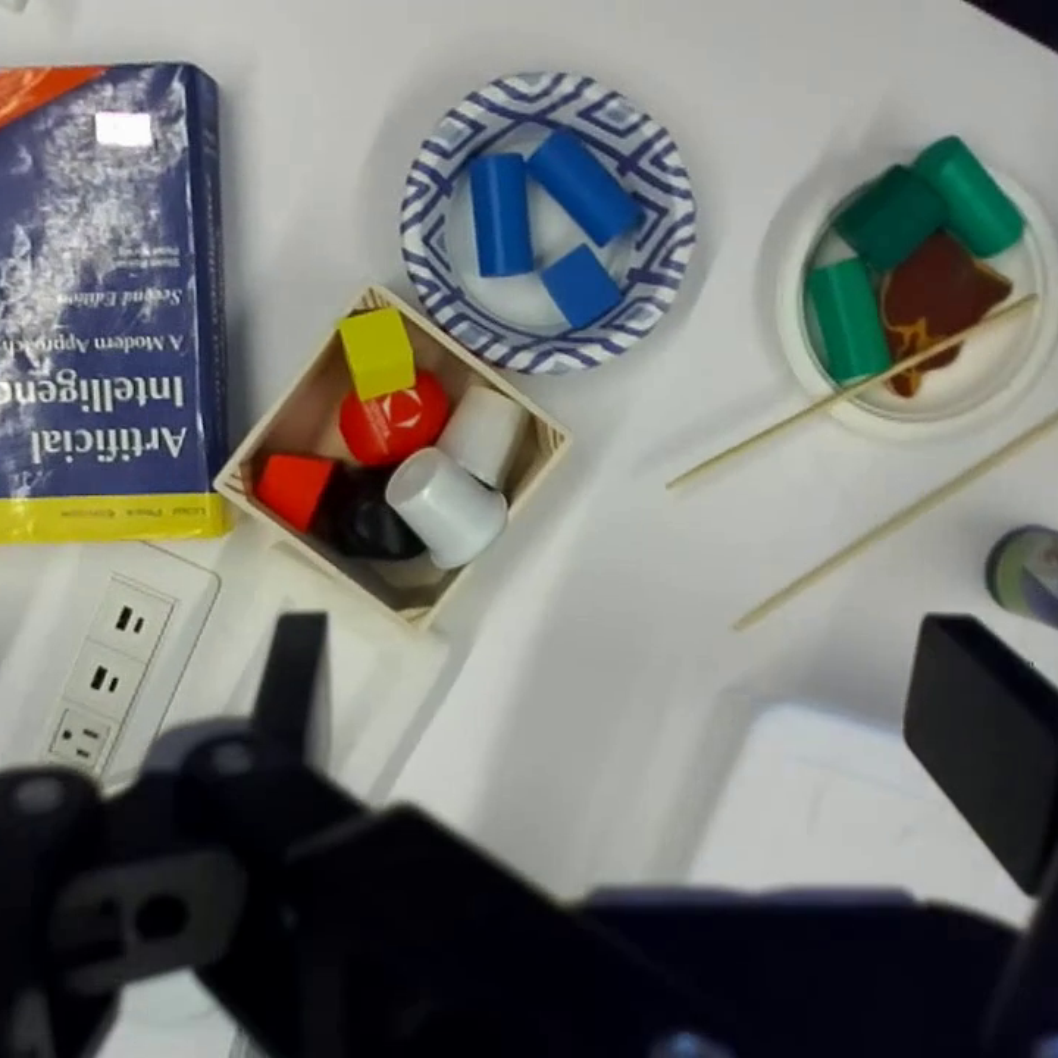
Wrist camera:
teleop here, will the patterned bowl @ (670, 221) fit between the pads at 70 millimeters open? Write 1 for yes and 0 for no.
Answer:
0
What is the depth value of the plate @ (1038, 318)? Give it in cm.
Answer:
About 57.9 centimeters.
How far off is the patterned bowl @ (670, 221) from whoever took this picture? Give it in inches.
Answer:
About 22.1 inches.
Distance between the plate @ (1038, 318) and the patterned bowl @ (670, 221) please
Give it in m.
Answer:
About 0.208 meters.
